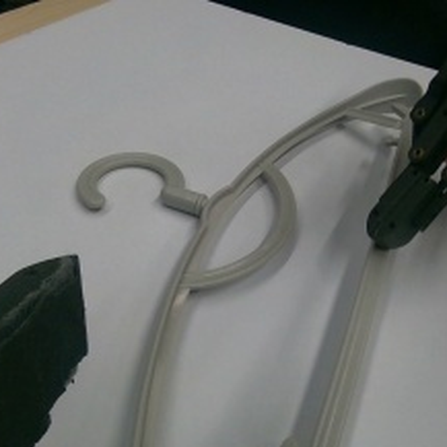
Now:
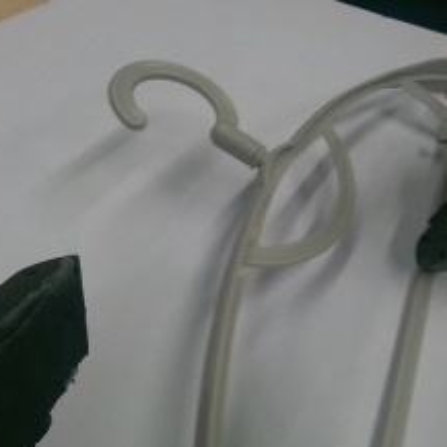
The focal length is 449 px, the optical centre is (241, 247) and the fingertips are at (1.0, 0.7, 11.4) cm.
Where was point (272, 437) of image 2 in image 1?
[205, 424]
